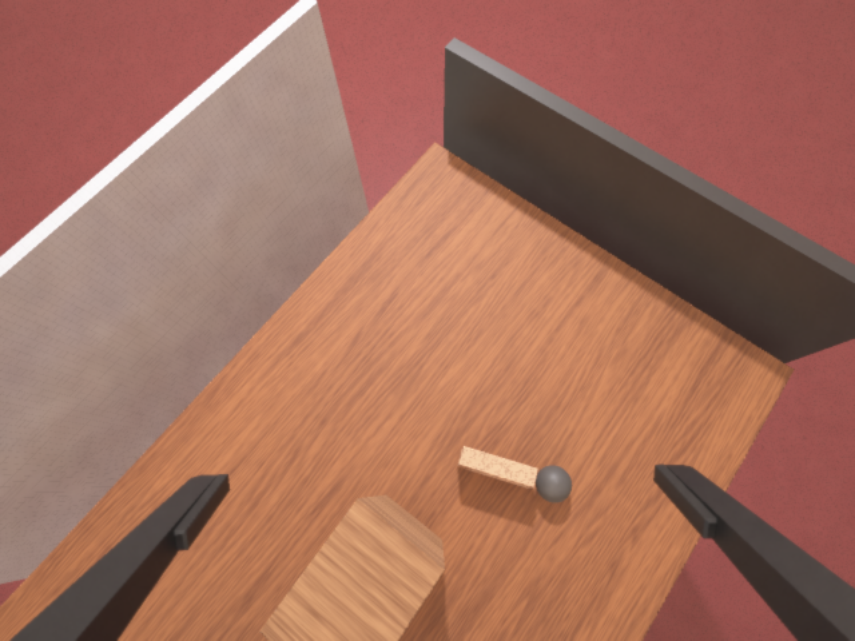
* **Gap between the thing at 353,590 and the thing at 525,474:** 2.9 inches
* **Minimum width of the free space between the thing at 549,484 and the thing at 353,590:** 4.6 inches
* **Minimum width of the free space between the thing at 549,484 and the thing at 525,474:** 0.2 inches
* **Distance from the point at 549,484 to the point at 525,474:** 1.2 inches
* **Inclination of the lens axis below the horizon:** 71 deg
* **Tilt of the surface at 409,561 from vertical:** 90 deg
